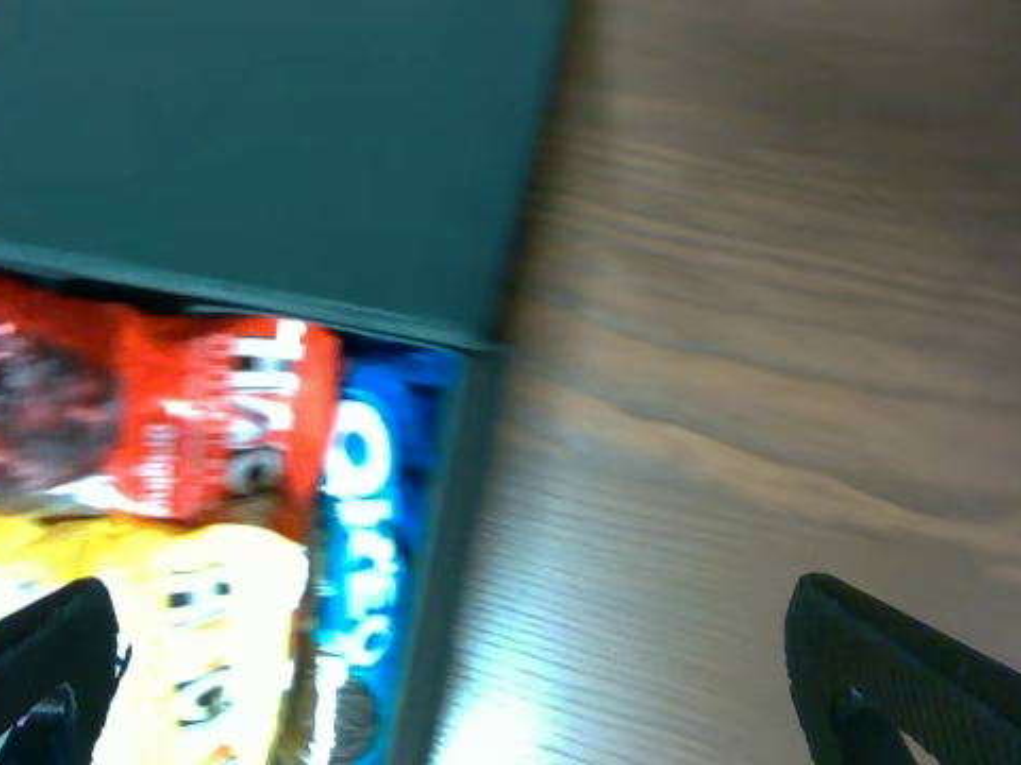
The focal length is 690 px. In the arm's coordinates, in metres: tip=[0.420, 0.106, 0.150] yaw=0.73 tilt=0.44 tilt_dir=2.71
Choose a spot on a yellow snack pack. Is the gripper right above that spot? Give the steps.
Yellow snack pack: at (203, 583)
Spot straight below the gripper: (522, 462)
Error right in the picture ≈ -0.090 m
Error up in the picture ≈ -0.030 m
Picture right, in the arm's axes = (cos(yaw), sin(yaw)) = (cos(0.73), sin(0.73)) = (0.745, 0.667)
Picture up, in the arm's axes = (-sin(yaw), cos(yaw)) = (-0.667, 0.745)
Move = error right · picture right + error up · picture up = -0.090 · (0.745, 0.667) + (-0.030) · (-0.667, 0.745) = (-0.047, -0.082) m
New position = tip + move = (0.420, 0.106) + (-0.047, -0.082) = (0.373, 0.024) m
Length of the move = √((-0.047)² + (-0.082)²) = 0.095 m
Lined up (within 0.02 m)? 0.095 ≥ 0.02, so no
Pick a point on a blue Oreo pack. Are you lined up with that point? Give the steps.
Blue Oreo pack: at (383, 445)
Spot straight below the gripper: (522, 462)
Error right in the picture ≈ -0.040 m
Error up in the picture ≈ 0.011 m
Picture right, in the arm's axes = (cos(yaw), sin(yaw)) = (cos(0.73), sin(0.73)) = (0.745, 0.667)
Picture up, in the arm's axes = (-sin(yaw), cos(yaw)) = (-0.667, 0.745)
Move = error right · picture right + error up · picture up = -0.040 · (0.745, 0.667) + 0.011 · (-0.667, 0.745) = (-0.037, -0.018) m
New position = tip + move = (0.420, 0.106) + (-0.037, -0.018) = (0.383, 0.088) m
Length of the move = √((-0.037)² + (-0.018)²) = 0.041 m
Lined up (within 0.02 m)? 0.041 ≥ 0.02, so no
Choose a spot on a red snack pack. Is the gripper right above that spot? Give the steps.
Red snack pack: at (98, 406)
Spot straight below the gripper: (522, 462)
Error right in the picture ≈ -0.136 m
Error up in the picture ≈ 0.021 m
Picture right, in the arm's axes = (cos(yaw), sin(yaw)) = (cos(0.73), sin(0.73)) = (0.745, 0.667)
Picture up, in the arm's axes = (-sin(yaw), cos(yaw)) = (-0.667, 0.745)
Move = error right · picture right + error up · picture up = -0.136 · (0.745, 0.667) + 0.021 · (-0.667, 0.745) = (-0.115, -0.075) m
New position = tip + move = (0.420, 0.106) + (-0.115, -0.075) = (0.305, 0.031) m
Length of the move = √((-0.115)² + (-0.075)²) = 0.137 m
Lined up (within 0.02 m)? 0.137 ≥ 0.02, so no
